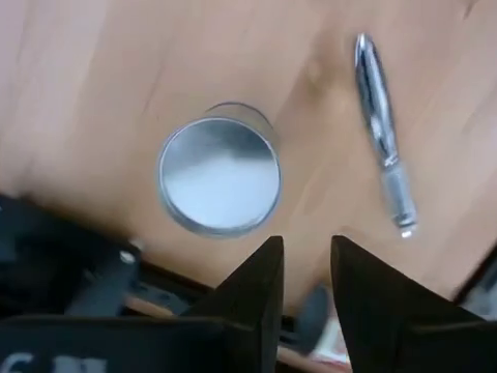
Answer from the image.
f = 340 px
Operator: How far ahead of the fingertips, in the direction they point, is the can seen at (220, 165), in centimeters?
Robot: About 7.6 cm.
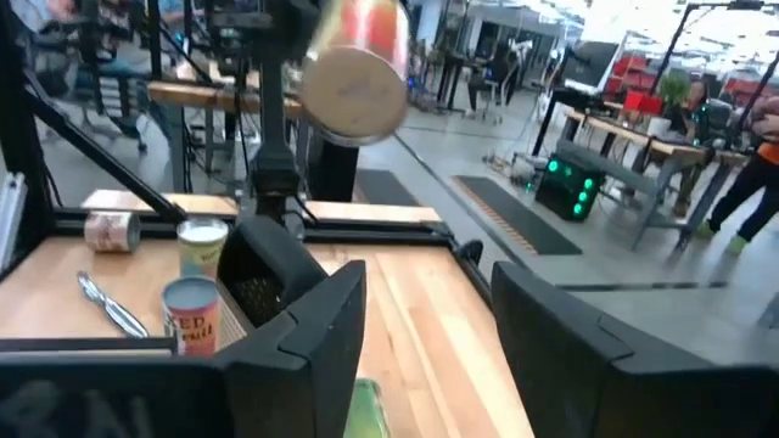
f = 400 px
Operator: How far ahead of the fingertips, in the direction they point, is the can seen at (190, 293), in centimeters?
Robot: About 30.2 cm.
